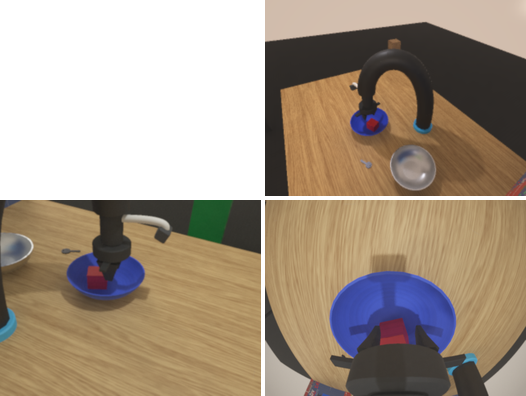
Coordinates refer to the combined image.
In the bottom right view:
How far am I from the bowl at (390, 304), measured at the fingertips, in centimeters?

4.6 cm

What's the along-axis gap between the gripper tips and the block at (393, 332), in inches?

0.4 in

